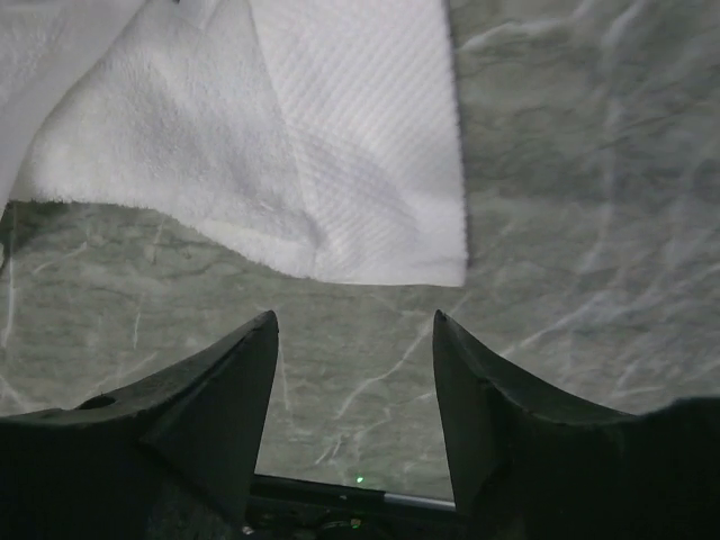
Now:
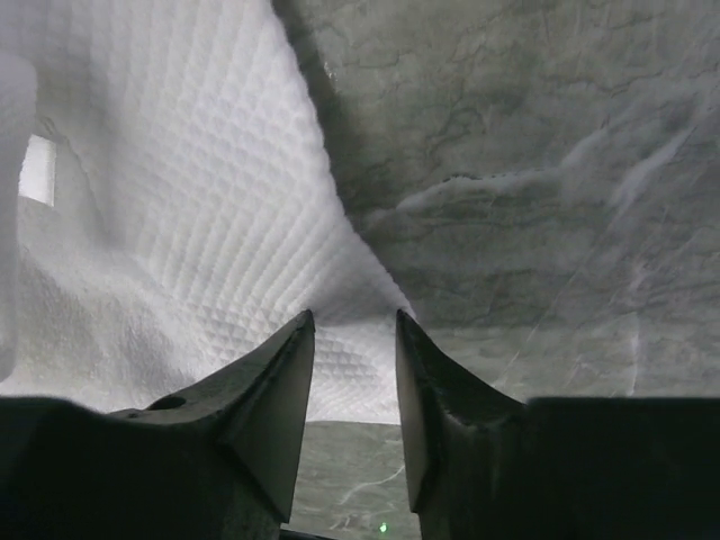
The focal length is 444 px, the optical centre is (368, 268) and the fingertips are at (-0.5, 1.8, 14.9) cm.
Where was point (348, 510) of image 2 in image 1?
[342, 427]
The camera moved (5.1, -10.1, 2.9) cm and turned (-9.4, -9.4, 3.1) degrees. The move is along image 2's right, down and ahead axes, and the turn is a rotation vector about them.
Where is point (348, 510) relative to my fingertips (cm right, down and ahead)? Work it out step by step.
Same point in image 1: (342, 427)
Lens distortion: small
With the camera's turn undone = (342, 427) rotated by (9.4, 9.4, -3.1) degrees = (421, 348)
Parallax in y = 348 - 510 = -162 px
Pixels from centre = 348 - 268 = 80 px
Depth = (focal length * move down - pixels from centre * move ahead) / parallax = (444 * (-10.1) - 80 * 2.9) / (-162) = (-4484.4 - 232) / (-162) = -4716.4 / (-162) = 29.1 cm
Right of the camera ≈ -1.4 cm
Down from the camera ≈ 16.0 cm
From the fingertips = (right, down, depth) - fingertips = (-1.4, 16.0, 29.1) - (-0.5, 1.8, 14.9) = (-0.9, 14.2, 14.2) cm
Between the fingers? no
